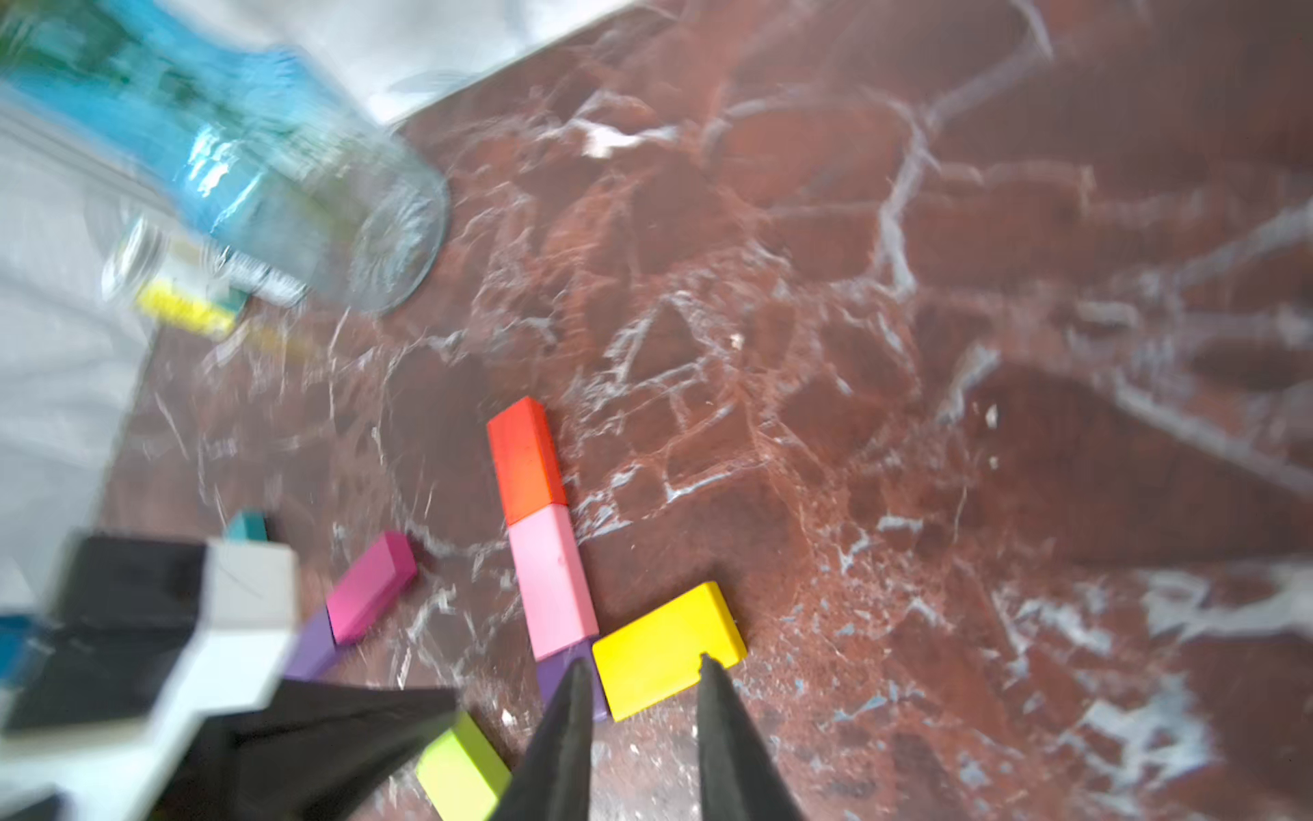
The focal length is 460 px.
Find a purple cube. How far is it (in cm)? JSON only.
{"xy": [316, 654], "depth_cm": 28.2}
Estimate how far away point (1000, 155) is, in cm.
18.7
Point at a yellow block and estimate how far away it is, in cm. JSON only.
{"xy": [650, 657], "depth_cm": 19.0}
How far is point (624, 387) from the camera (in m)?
0.243
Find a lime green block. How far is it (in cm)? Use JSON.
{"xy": [462, 774], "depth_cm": 21.5}
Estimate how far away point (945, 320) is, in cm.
18.2
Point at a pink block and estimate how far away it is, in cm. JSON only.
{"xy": [549, 568], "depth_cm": 22.0}
